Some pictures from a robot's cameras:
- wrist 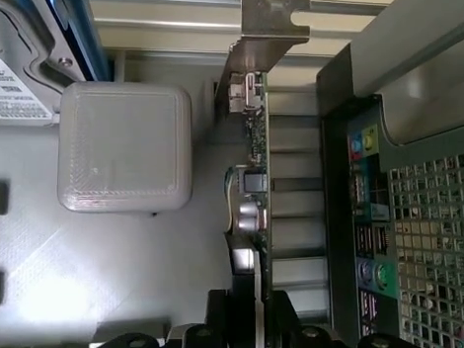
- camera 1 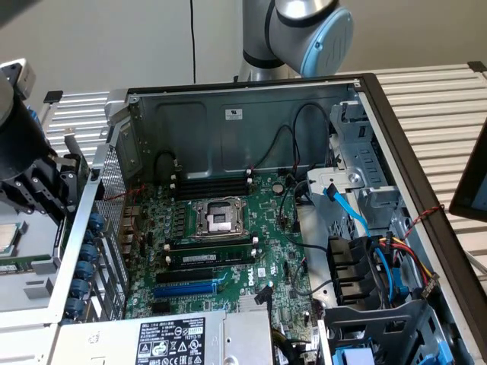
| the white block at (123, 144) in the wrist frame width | 0.028 m |
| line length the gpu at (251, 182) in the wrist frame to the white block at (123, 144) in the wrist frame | 0.064 m |
